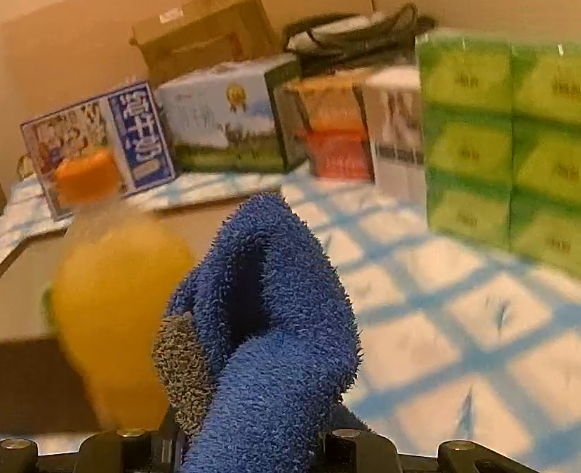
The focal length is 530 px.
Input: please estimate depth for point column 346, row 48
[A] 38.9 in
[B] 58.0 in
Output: B
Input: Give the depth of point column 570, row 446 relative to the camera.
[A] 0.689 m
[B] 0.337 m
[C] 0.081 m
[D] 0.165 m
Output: B
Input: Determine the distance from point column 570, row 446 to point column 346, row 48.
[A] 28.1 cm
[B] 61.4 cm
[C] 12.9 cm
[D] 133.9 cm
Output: D
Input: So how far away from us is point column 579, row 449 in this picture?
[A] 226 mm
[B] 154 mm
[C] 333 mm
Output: C
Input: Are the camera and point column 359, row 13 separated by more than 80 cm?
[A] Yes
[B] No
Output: A
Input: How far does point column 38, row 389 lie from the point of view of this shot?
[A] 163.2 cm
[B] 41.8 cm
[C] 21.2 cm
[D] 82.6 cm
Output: B
